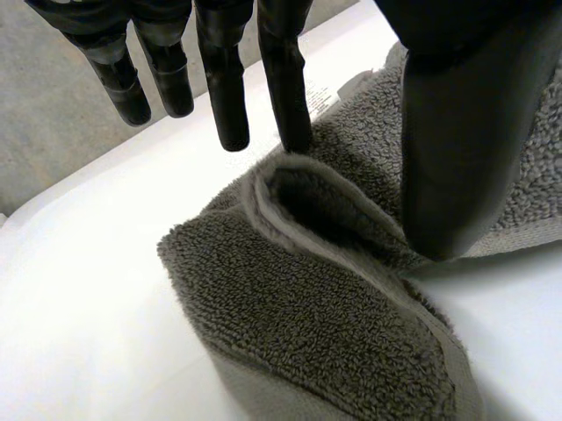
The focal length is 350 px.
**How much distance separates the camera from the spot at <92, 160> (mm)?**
598 millimeters

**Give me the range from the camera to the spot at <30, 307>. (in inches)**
12.6 inches

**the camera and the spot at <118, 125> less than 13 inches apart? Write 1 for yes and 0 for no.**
0

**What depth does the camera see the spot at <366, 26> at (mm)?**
550 millimeters

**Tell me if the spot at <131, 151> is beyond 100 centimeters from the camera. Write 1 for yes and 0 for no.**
0

